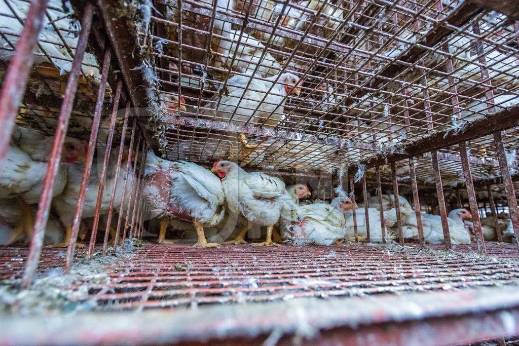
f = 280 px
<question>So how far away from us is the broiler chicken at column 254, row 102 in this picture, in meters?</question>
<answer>0.939</answer>
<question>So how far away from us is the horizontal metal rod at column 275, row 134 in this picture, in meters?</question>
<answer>0.881</answer>
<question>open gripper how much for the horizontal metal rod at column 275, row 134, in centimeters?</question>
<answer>2.0</answer>
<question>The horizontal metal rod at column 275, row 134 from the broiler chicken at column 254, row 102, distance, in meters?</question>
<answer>0.147</answer>
